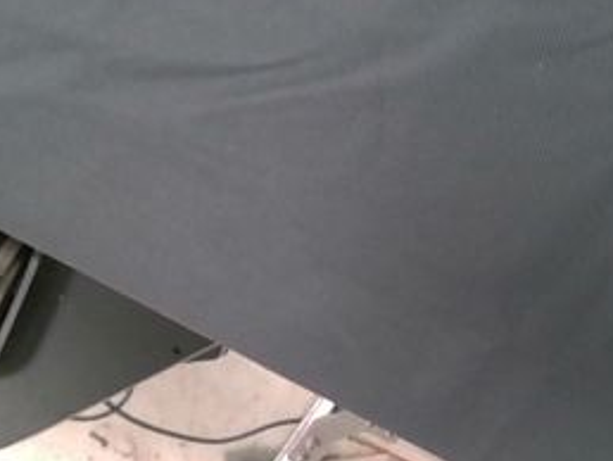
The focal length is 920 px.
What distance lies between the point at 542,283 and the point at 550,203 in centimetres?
2.6

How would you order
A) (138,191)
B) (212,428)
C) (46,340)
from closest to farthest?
(138,191)
(46,340)
(212,428)

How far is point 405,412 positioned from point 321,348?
0.036m

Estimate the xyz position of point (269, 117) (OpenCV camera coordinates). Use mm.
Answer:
(-11, -32, 267)

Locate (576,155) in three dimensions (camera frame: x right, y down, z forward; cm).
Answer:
(7.7, -2.1, 26.5)

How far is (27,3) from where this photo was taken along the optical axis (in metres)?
0.258

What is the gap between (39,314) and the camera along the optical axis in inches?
38.00

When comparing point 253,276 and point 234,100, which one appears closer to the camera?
point 234,100

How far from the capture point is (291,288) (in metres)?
0.286

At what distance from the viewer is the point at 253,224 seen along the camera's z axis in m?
0.279

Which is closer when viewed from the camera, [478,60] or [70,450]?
[478,60]

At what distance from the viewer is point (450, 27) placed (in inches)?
10.01

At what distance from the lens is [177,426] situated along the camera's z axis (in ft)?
4.679

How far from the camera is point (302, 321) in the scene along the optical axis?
0.291 meters

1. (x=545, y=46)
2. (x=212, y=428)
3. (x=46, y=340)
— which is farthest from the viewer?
(x=212, y=428)

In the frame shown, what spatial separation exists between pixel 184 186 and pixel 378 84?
2.55 inches

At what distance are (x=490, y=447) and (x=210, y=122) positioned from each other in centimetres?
14.2

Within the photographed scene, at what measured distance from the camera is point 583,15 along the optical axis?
251mm

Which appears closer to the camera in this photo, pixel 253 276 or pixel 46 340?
pixel 253 276

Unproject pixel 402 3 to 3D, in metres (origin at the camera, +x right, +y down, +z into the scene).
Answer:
(0.026, -0.060, 0.253)

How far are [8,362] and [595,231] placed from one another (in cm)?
83.9

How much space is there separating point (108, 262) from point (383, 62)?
10.5 cm

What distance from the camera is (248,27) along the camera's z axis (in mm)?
258
